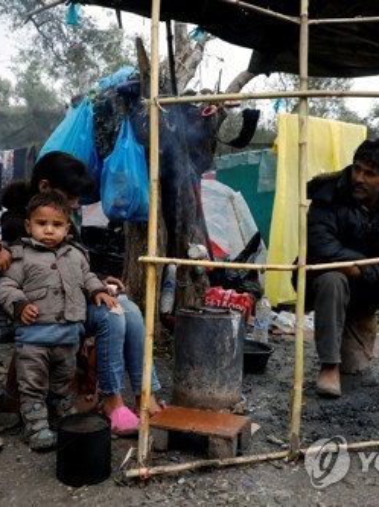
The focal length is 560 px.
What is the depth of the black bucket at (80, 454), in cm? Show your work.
Edges: (82, 412), (82, 486)
Physical size: about 33.4 cm
Size in pixels = 486 - 412 = 74 px
Distance = focal length * physical size / size in pixels = 560 * 33.4 / 74 = 252.8 cm
